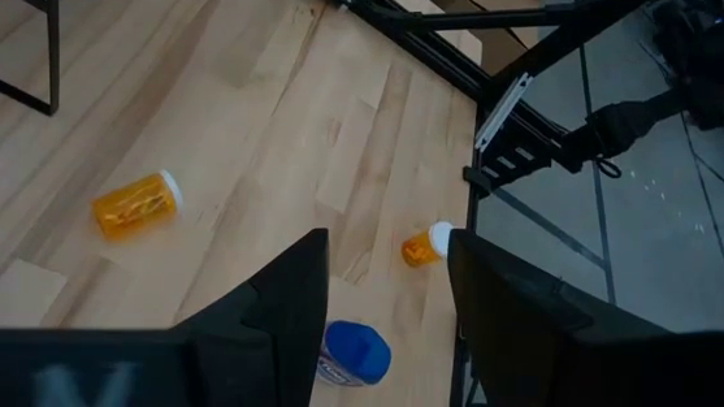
Operator: Is the orange bottle at pixel [144, 203] less than 80 centimetres from the gripper's fingertips? Return a boolean.
Robot: true
Operator: remaining fingertip advance to the blue bottle at pixel [355, 354]? Reply in plain English.
Robot: The remaining forward travel before the fingers are even with the blue bottle at pixel [355, 354] is 20.1 centimetres.
Operator: what sideways move puts the gripper in line with the blue bottle at pixel [355, 354]? Reply in plain English.
Robot: The lateral offset of the blue bottle at pixel [355, 354] from the gripper fingertips is 0.9 centimetres left.
Operator: vertical distance from gripper axis to the blue bottle at pixel [355, 354] (gripper frame)? Reply in plain English.
Robot: Viewed through the wrist-mounted camera, the blue bottle at pixel [355, 354] is displaced vertically from the gripper's boresight by 22.0 centimetres down.
